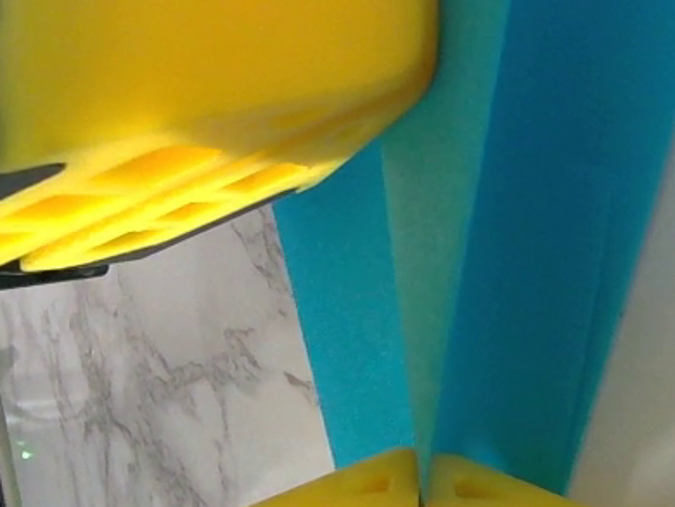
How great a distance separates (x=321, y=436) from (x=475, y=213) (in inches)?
2.68

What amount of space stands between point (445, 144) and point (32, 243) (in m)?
0.05

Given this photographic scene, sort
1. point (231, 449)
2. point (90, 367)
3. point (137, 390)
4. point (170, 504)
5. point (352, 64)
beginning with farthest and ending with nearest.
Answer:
point (90, 367) > point (137, 390) > point (170, 504) > point (231, 449) > point (352, 64)

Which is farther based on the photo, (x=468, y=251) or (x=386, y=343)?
(x=386, y=343)

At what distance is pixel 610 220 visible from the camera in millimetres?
75

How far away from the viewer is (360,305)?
118 mm

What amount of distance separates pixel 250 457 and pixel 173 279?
5.7 centimetres

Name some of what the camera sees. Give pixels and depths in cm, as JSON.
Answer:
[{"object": "paper", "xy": [561, 115], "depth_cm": 7.3}]

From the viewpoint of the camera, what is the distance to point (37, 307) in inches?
12.09

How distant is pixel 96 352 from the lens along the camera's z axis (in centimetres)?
24.1

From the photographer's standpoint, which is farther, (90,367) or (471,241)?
(90,367)

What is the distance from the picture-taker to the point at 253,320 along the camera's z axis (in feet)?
0.50

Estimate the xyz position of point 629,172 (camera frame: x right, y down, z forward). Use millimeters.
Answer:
(33, -9, 74)

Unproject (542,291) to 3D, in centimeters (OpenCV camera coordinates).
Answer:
(2.4, 0.5, 7.9)

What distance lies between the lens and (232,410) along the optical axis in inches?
6.26

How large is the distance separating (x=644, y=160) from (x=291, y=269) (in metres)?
0.08

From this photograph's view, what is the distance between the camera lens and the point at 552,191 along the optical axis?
0.247ft

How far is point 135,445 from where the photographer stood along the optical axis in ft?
0.68
